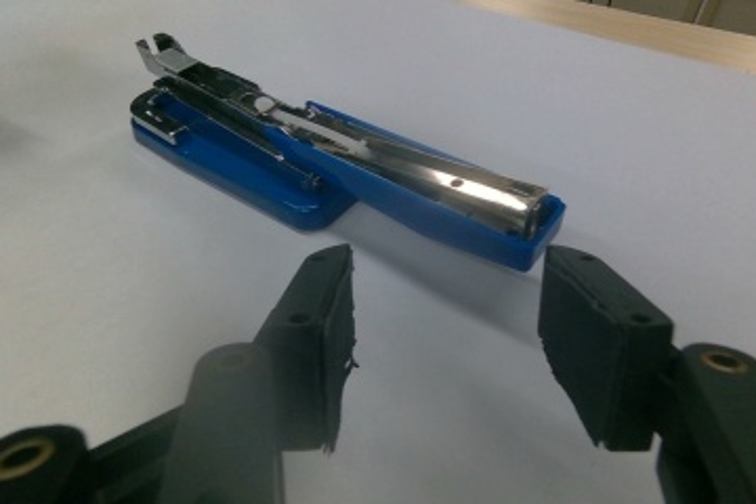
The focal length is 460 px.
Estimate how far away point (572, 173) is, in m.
0.199
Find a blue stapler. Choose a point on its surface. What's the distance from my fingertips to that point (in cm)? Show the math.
Where the fingertips would meet: pixel (442, 278), depth ≈ 11.2 cm
Blue stapler: pixel (303, 160), depth ≈ 17.3 cm
Forward = object depth - fingertip depth = 17.3 - 11.2 = 6.1 cm
Right of the fingertips ≈ -4.8 cm
Down from the fingertips ≈ -4.1 cm
Distance = sqrt(forward^2 + right^2 + down^2) = sqrt(6.1^2 + (-4.8)^2 + (-4.1)^2) = 8.8 cm
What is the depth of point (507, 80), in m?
0.252
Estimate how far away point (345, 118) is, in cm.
17.8
